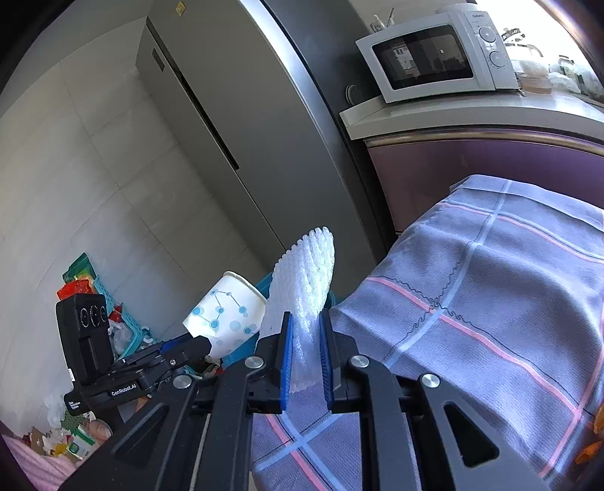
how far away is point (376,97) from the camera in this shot 602 mm
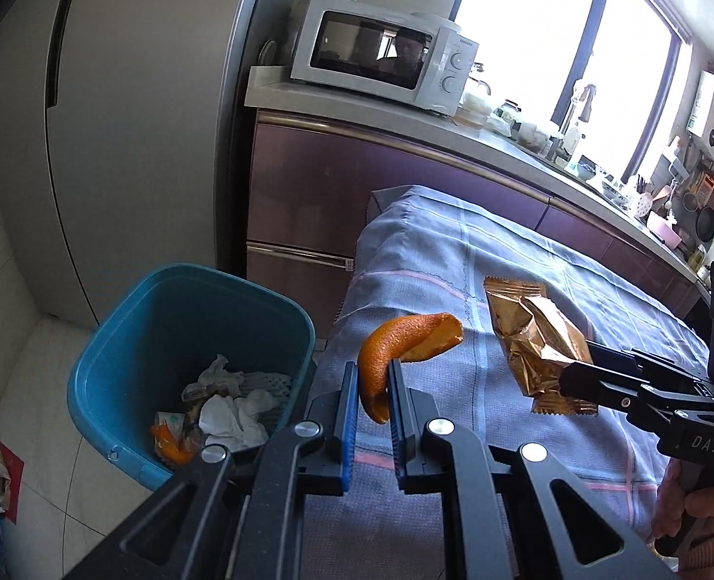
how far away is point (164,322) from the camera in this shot 284 mm
